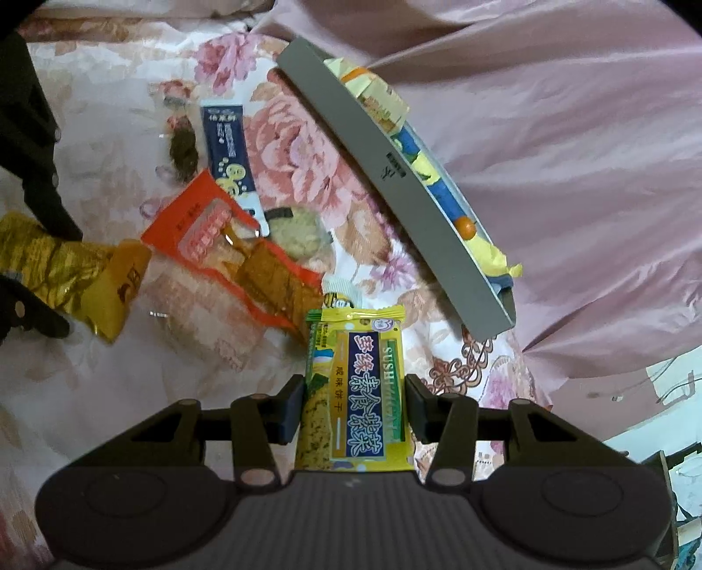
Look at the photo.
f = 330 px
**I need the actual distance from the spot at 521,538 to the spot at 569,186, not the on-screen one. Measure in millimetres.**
547

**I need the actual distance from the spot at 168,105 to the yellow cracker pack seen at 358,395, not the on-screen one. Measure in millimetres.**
294

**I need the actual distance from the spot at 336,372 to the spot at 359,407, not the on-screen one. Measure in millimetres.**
19

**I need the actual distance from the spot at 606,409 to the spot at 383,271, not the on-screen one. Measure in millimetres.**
785

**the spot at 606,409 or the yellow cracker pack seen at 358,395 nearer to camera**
yellow cracker pack seen at 358,395

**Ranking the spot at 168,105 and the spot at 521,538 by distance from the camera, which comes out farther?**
spot at 168,105

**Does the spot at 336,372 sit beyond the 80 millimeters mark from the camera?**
yes

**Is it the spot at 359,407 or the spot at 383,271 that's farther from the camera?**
spot at 383,271

